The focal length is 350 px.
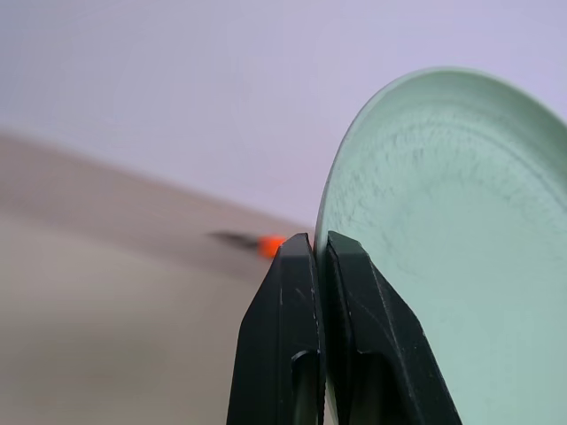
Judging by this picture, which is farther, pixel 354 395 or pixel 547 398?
pixel 547 398

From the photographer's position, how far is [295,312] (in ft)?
0.217

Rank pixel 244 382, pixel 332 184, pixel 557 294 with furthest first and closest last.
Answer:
pixel 557 294 > pixel 332 184 > pixel 244 382

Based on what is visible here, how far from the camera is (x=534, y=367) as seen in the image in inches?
5.61

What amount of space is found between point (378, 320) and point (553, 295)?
5.87 inches

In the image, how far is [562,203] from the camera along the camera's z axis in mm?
183

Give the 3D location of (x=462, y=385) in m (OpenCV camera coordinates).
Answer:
(0.064, 0.062, 0.123)

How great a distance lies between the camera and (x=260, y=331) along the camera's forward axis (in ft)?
0.209

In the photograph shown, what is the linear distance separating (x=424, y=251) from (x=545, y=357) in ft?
0.246

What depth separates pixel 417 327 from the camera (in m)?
0.065

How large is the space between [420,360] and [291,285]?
0.027 m

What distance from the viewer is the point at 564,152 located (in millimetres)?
175

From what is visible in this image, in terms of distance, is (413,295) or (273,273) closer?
(273,273)

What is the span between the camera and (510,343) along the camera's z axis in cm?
14.1

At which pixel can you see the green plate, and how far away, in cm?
(453, 257), 14.0 cm

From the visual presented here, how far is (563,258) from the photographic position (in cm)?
17.6

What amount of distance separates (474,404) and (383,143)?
0.101 meters

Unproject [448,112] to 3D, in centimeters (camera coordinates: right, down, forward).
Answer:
(7.4, -4.5, 15.5)
